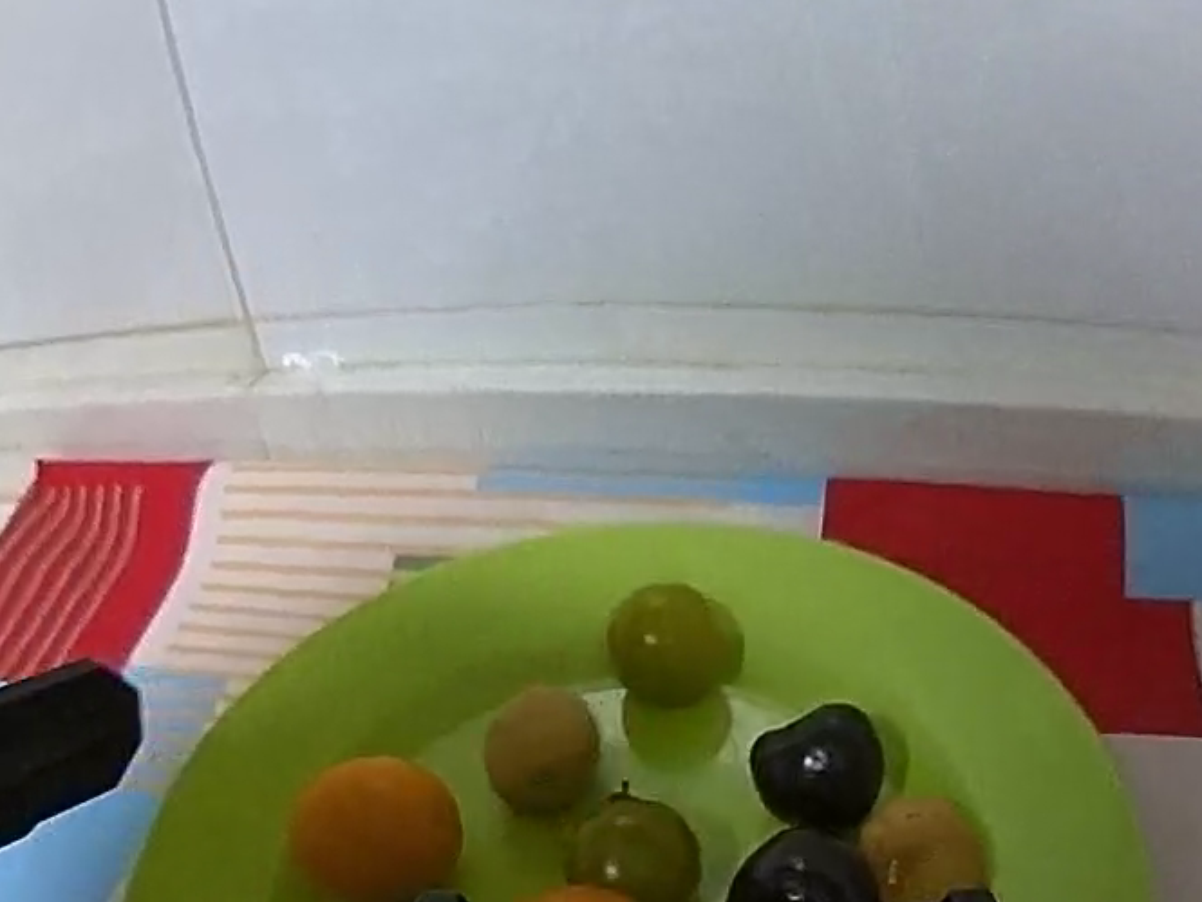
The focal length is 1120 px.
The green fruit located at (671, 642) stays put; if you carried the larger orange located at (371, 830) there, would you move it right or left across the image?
Right
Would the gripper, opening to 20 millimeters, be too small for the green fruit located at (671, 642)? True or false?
True
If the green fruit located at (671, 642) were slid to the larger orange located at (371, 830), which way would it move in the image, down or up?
Down
